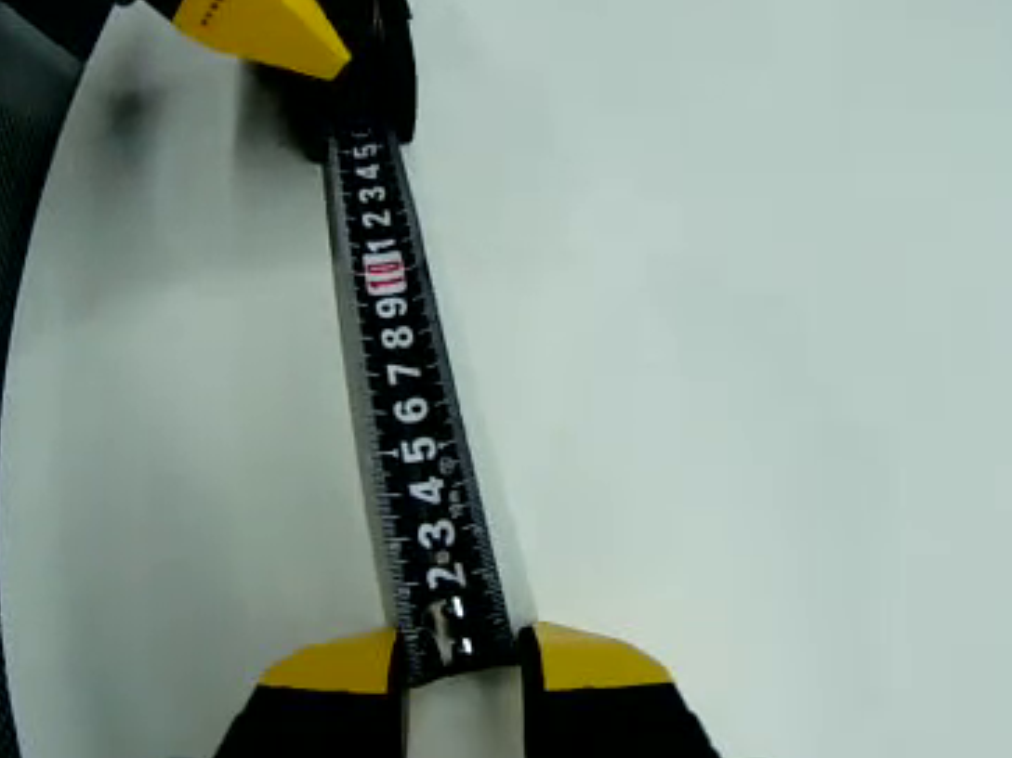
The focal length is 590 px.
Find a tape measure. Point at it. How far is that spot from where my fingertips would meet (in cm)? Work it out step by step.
Where the fingertips would meet: at (485, 620), depth ≈ 12.5 cm
Tape measure: at (439, 567), depth ≈ 12.0 cm
Forward = object depth - fingertip depth = 12.0 - 12.5 = -0.5 cm
Right of the fingertips ≈ -1.0 cm
Down from the fingertips ≈ -1.6 cm
Total distance = √(forward² + right² + down²) = √((-0.5)² + (-1.0)² + (-1.6)²) = 2.0 cm
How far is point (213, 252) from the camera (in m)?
0.180
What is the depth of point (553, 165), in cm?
18.8
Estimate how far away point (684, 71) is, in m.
0.210
